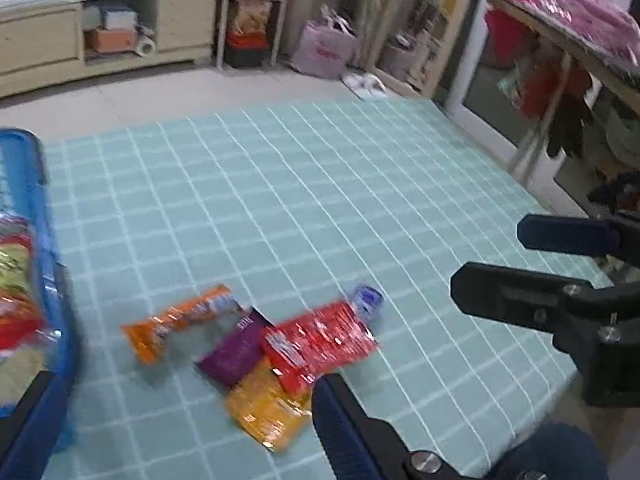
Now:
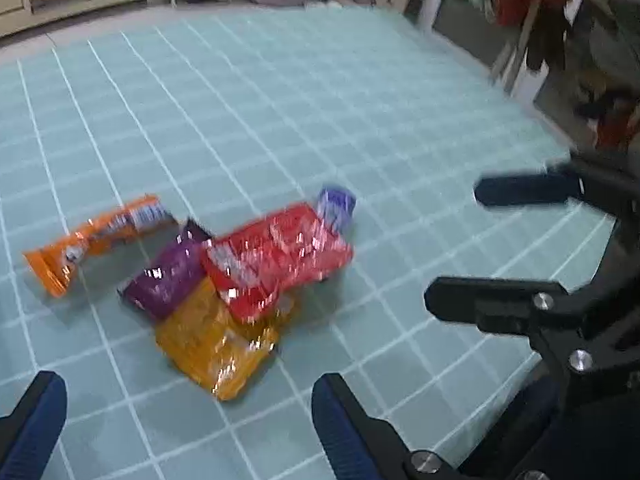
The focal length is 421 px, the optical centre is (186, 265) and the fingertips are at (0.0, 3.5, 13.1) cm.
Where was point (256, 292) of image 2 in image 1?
[301, 370]
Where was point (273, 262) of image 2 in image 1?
[316, 347]
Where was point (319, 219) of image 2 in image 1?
[354, 313]
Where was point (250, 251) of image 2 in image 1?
[299, 337]
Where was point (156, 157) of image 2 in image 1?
[224, 249]
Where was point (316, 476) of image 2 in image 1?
out of view
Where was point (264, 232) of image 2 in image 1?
[310, 323]
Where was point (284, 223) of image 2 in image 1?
[326, 316]
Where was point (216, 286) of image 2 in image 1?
[271, 364]
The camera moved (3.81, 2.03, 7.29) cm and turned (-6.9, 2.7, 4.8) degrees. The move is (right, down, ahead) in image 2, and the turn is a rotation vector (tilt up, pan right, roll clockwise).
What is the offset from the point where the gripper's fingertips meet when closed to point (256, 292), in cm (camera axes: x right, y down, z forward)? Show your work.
In image 1: (301, 370)
Lens distortion: too large to triangulate
Depth by eye ≈ 24.8 cm
Right of the camera = (x − centre x) × depth ÷ focal length = (256 − 186) × 24.8 ÷ 421 = 4.1 cm
Down from the camera = (y − centre y) × depth ÷ focal length = (292 − 265) × 24.8 ÷ 421 = 1.6 cm
From the fingertips = (right, down, depth) − fingertips = (4.1, 1.6, 24.8) − (0.0, 3.5, 13.1) = (4.1, -1.9, 11.7) cm
Would closing now pinch that exact spot? no
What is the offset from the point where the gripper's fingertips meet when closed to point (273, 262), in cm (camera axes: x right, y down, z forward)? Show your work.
In image 1: (316, 347)
Lens distortion: too large to triangulate
Depth by eye ≈ 25.7 cm
Right of the camera = (x − centre x) × depth ÷ focal length = (273 − 186) × 25.7 ÷ 421 = 5.3 cm
Down from the camera = (y − centre y) × depth ÷ focal length = (262 − 265) × 25.7 ÷ 421 = -0.2 cm
From the fingertips = (right, down, depth) − fingertips = (5.3, -0.2, 25.7) − (0.0, 3.5, 13.1) = (5.3, -3.7, 12.6) cm
Would closing now pinch that exact spot? no
